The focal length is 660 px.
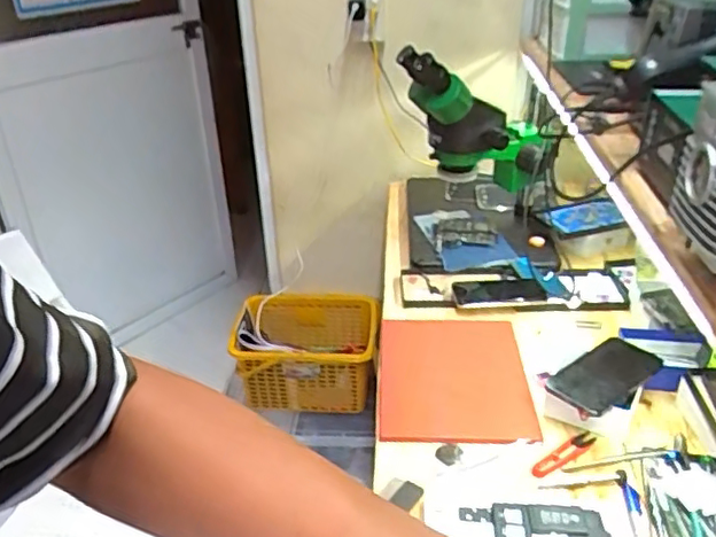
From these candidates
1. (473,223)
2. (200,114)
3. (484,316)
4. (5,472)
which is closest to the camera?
(5,472)

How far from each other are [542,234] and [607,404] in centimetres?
40.3

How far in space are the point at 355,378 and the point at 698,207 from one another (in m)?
1.072

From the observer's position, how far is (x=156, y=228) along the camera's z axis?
2027 mm

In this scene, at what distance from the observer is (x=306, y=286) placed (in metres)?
1.589

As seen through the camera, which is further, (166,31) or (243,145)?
(243,145)

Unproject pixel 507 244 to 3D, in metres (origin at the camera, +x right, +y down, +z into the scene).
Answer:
(0.244, -0.038, 1.080)

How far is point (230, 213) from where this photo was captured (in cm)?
230.4

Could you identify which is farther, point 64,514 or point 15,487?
point 64,514

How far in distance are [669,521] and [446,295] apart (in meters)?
0.454

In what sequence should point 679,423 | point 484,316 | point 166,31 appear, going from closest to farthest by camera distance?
point 679,423 → point 484,316 → point 166,31

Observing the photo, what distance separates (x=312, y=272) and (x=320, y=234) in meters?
0.121

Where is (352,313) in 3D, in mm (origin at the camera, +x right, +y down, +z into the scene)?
(-13, 110, 1604)

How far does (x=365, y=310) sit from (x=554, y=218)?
60.7 centimetres

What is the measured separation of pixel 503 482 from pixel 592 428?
0.133 metres

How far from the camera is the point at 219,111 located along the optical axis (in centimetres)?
202.0

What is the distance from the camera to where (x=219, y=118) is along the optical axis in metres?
2.043

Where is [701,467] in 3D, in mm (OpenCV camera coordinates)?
(363, 210, 699)

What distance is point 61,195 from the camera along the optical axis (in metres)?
1.726

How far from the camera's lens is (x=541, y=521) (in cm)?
66.7

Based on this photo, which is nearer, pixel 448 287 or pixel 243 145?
pixel 448 287

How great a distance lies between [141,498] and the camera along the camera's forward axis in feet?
1.091

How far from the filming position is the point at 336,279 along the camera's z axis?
154.4 cm
